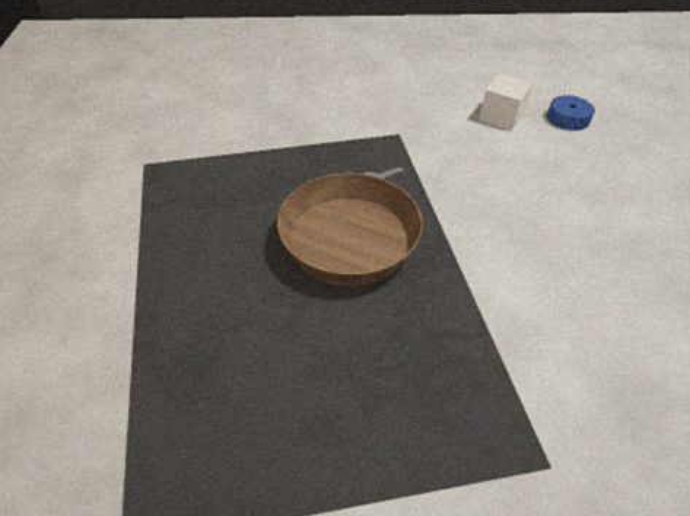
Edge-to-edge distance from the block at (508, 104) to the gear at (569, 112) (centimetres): 2.3 centimetres
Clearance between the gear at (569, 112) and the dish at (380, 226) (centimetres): 21.7 centimetres
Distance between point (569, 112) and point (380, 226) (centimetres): 25.5 centimetres
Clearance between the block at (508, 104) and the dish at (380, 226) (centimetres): 17.0 centimetres
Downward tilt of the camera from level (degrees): 48 degrees
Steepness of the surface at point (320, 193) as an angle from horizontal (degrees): 68 degrees
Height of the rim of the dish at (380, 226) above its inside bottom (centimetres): 2.2 centimetres
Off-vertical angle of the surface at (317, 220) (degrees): 90 degrees
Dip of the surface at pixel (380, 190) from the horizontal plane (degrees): 70 degrees
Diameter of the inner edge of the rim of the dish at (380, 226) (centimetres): 11.4 centimetres
